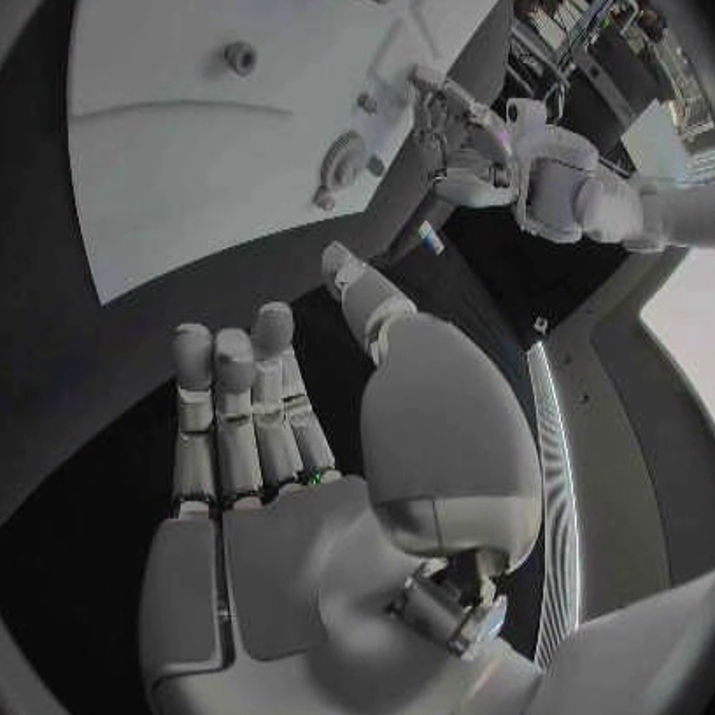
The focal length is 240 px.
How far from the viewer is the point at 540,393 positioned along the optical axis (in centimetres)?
225.1

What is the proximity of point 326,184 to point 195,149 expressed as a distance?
154 millimetres

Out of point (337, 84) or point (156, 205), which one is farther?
point (337, 84)

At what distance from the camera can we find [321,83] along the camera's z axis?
0.427 ft

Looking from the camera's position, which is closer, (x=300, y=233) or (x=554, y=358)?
(x=300, y=233)

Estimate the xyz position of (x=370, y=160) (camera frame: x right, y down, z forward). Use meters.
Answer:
(0.020, -0.212, 0.275)

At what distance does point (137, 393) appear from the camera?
200mm

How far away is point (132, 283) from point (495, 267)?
3060mm

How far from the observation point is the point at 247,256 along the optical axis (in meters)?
0.237

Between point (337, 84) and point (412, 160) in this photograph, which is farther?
point (412, 160)

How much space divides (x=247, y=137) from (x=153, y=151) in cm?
6.7

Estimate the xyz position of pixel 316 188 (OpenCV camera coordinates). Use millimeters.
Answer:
(-44, -151, 234)

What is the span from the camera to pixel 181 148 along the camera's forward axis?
9.1 centimetres

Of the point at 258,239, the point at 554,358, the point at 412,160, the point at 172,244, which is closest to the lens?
the point at 172,244

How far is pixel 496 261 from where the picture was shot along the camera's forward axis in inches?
97.38

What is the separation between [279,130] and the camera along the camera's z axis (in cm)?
14.0

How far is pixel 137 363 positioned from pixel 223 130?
0.659 ft

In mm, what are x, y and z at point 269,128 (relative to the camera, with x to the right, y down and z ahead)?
(-62, -133, 132)

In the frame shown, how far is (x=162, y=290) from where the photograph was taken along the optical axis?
159 millimetres

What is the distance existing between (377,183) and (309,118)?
0.231m

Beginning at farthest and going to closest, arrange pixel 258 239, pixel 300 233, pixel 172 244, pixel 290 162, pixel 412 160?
1. pixel 412 160
2. pixel 300 233
3. pixel 258 239
4. pixel 290 162
5. pixel 172 244

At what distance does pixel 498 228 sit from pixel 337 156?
295.4 cm

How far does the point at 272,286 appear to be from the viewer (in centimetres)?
33.5
